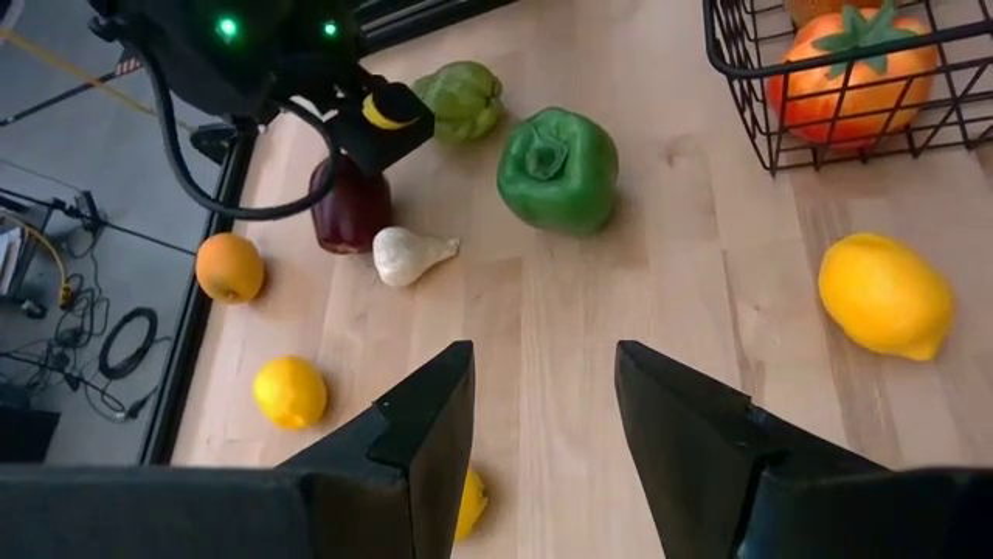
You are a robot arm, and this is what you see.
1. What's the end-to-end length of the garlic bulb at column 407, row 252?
2.5 in
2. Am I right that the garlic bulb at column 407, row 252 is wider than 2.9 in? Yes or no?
no
